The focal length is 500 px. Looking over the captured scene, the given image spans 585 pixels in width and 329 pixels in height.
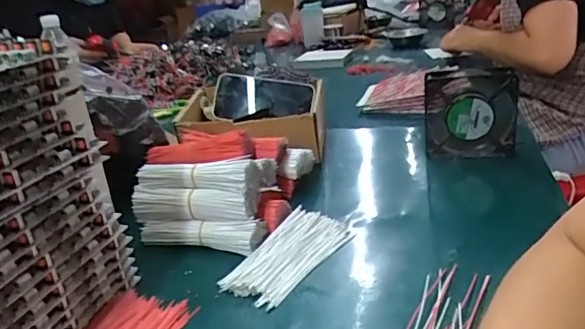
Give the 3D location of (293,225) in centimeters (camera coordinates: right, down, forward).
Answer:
(0.1, 7.0, 57.3)

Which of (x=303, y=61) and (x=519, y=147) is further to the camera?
(x=303, y=61)

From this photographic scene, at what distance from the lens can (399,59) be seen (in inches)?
56.00

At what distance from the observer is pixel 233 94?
0.806 metres

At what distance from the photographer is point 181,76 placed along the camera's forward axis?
3.897 feet

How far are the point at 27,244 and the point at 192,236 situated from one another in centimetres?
20.6

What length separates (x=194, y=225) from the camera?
1.858 feet

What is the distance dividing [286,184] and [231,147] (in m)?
0.094

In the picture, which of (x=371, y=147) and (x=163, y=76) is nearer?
(x=371, y=147)

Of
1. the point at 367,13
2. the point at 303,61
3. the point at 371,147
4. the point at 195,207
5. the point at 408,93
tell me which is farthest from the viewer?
the point at 367,13

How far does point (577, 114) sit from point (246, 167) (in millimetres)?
899

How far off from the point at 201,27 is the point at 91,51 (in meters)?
0.856

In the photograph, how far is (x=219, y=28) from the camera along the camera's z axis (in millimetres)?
2239

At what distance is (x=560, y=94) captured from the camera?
1.148m

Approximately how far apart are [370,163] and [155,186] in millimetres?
343

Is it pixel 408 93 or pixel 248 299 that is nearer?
pixel 248 299

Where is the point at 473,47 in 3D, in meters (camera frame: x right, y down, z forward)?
(0.450, -0.292, 1.231)

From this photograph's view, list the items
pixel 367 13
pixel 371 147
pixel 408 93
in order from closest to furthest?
pixel 371 147 → pixel 408 93 → pixel 367 13

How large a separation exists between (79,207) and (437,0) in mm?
1717

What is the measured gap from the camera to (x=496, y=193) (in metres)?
0.709

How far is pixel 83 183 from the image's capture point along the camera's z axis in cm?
44.7

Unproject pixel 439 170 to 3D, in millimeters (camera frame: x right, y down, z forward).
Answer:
(212, 8, 713)

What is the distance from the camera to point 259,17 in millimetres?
2238
